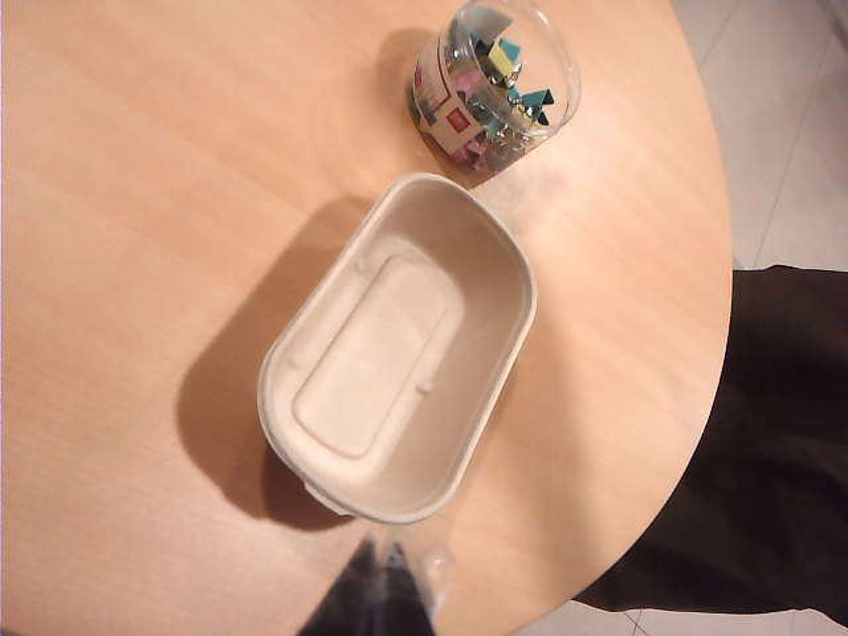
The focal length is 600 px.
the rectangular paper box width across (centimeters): 11.0
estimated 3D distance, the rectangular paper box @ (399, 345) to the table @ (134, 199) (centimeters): 15.5
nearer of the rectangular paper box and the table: table
